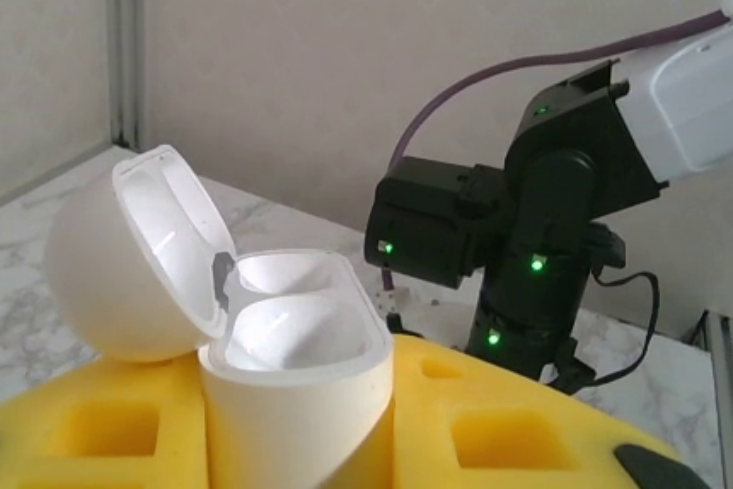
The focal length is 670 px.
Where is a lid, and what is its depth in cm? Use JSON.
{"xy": [135, 246], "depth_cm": 6.3}
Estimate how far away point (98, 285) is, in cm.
6.5
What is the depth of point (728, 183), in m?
0.624
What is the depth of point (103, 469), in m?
0.056
